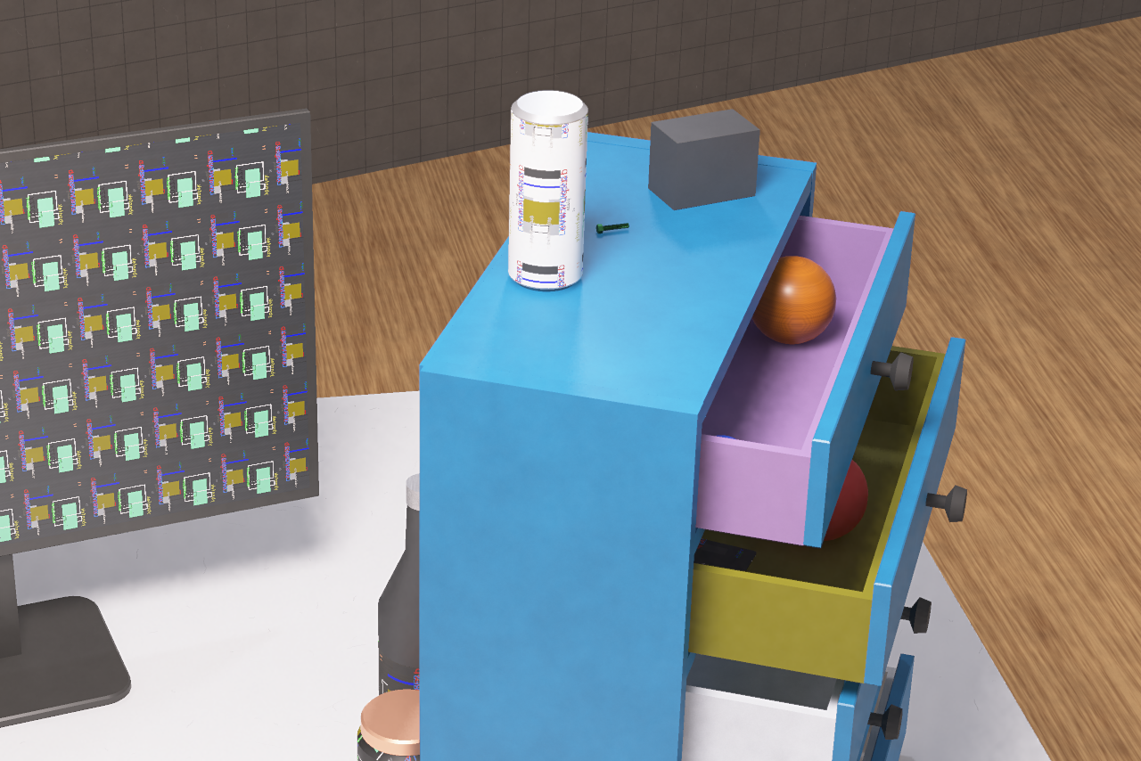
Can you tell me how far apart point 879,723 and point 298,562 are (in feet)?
2.28

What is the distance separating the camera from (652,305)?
1.79 meters

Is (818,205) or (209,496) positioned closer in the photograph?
(209,496)

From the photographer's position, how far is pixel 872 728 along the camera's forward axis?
6.893ft

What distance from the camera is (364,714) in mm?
2001

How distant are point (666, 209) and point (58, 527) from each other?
0.66 metres

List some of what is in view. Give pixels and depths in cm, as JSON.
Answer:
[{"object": "bolt", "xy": [603, 228], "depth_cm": 188.4}, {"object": "can", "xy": [547, 190], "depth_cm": 175.9}]

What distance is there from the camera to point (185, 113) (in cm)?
449.8

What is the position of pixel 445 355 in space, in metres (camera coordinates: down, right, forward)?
(-0.017, -0.084, 1.715)

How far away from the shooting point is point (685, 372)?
1703 millimetres

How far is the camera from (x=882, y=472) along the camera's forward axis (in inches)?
78.34

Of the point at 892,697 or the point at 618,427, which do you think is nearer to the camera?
the point at 618,427

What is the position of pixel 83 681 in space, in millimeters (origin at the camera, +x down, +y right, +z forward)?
(266, -431, 2255)

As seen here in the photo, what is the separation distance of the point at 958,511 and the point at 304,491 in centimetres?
69.4

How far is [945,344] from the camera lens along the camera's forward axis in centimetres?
421.1

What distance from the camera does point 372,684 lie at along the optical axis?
89.75 inches

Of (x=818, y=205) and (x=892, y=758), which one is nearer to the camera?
(x=892, y=758)

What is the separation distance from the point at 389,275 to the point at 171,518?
2.12m
